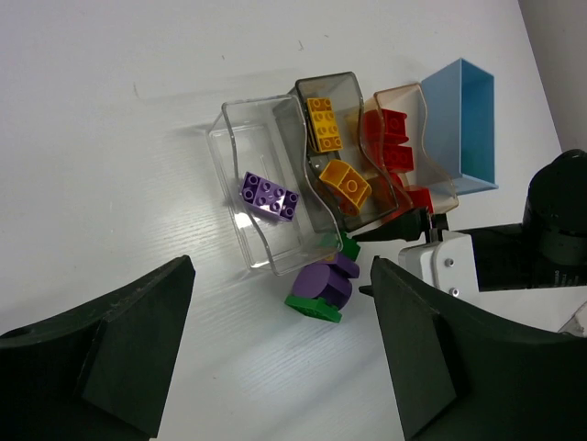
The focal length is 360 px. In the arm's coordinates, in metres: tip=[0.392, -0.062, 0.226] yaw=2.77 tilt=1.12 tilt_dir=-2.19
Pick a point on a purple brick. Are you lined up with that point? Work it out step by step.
Purple brick: at (269, 195)
Going straight down, the gripper lands at: (184, 281)
Gap right in the image: about 0.076 m
Gap up in the image: about 0.085 m
Image right, in the arm's axes = (cos(yaw), sin(yaw)) = (cos(2.77), sin(2.77)) = (-0.932, 0.363)
Image up, in the arm's axes = (-sin(yaw), cos(yaw)) = (-0.363, -0.932)
Move = gap right * image right + gap up * image up = 0.076 * (-0.932, 0.363) + 0.085 * (-0.363, -0.932) = (-0.102, -0.052) m
Target = tip + move = (0.392, -0.062) + (-0.102, -0.052) = (0.290, -0.114) m
Distance to move = sqrt((-0.102)^2 + (-0.052)^2) = 0.114 m
Lined up (within 0.02 m)? 0.114 >= 0.02, so no
